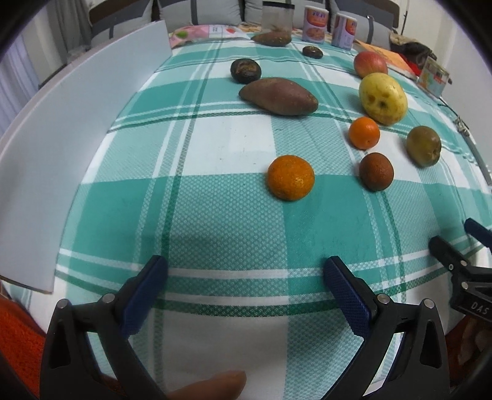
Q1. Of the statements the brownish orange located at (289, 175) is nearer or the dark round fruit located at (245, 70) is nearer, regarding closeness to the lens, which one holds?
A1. The brownish orange is nearer

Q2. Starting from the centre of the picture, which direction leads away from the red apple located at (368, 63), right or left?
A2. Left

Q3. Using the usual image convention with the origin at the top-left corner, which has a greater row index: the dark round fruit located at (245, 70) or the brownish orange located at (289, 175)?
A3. The brownish orange

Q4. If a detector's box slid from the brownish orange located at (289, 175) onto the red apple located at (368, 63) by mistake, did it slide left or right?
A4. Right

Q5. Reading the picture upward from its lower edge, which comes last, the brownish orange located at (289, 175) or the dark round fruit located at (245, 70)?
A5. The dark round fruit

